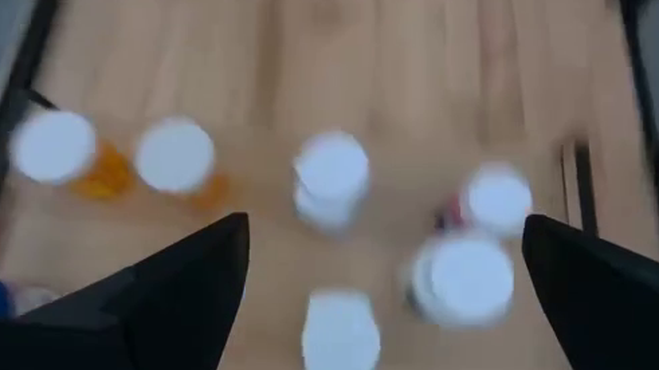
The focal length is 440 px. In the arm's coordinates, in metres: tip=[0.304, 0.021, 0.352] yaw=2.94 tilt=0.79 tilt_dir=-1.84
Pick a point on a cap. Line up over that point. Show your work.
Cap: at (53, 146)
Spot straight below the gripper: (357, 304)
Gap right in the image ≈ -0.182 m
Gap up in the image ≈ 0.087 m
Image right, in the arm's axes = (cos(yaw), sin(yaw)) = (cos(2.94), sin(2.94)) = (-0.980, 0.200)
Image up, in the arm's axes = (-sin(yaw), cos(yaw)) = (-0.200, -0.980)
Move = gap right · image right + gap up · image up = -0.182 · (-0.980, 0.200) + 0.087 · (-0.200, -0.980) = (0.161, -0.122) m
New position = tip + move = (0.304, 0.021) + (0.161, -0.122) = (0.465, -0.101) m
Distance to move = √(0.161² + (-0.122)²) = 0.202 m
Lined up already (within 0.02 m)? 0.202 ≥ 0.02, so no
